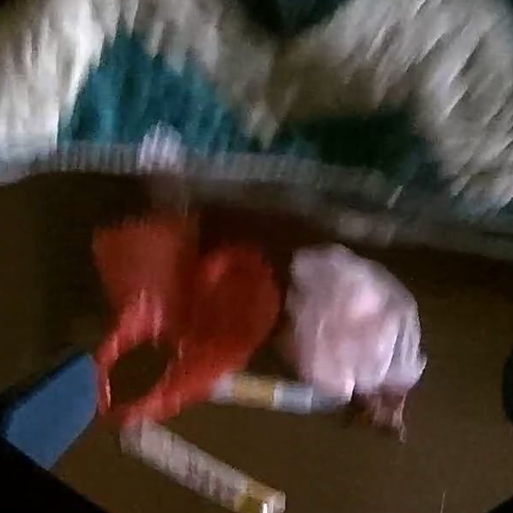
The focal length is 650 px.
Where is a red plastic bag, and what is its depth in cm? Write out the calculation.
Pixel: (209, 308)
Edge pixels: (115, 321), (276, 320)
Size in pixels = √((276 - 115)² + (321 - 320)²) = 161 px
Real size ≈ 13.6 cm
Depth = focal length × real size / size in pixels = 650 × 13.6 / 161 = 54.9 cm
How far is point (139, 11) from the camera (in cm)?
28.3
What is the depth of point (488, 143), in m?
0.323
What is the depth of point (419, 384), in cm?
58.3
